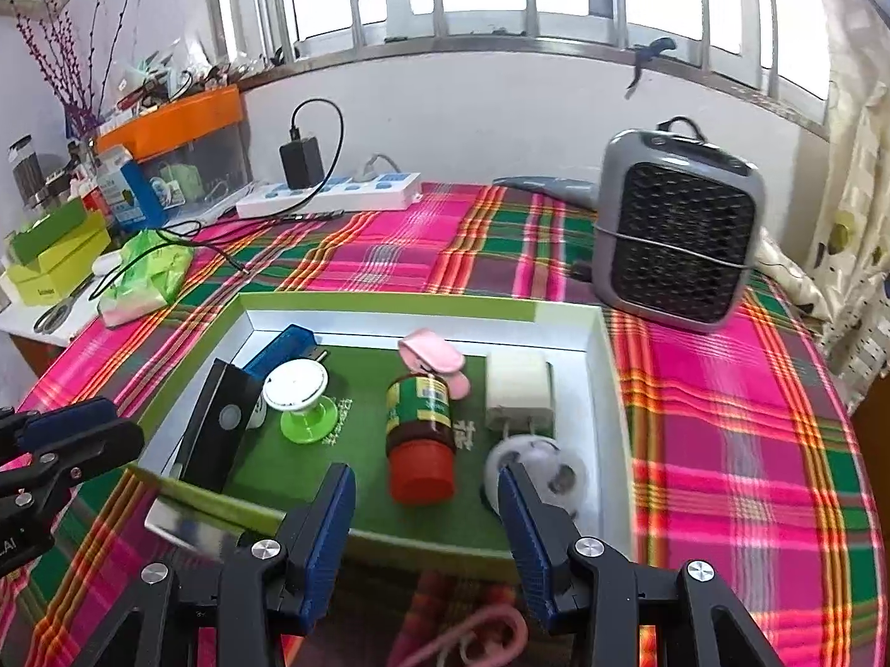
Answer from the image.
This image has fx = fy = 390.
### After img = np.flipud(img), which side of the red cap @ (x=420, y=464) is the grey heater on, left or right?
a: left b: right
b

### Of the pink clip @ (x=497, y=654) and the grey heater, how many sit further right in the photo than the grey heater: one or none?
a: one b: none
b

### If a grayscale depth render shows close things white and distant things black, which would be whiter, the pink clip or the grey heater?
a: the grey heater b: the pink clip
b

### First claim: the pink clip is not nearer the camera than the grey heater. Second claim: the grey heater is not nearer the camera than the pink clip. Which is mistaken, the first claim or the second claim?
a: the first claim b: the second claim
a

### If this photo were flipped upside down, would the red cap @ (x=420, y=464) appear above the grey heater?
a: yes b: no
a

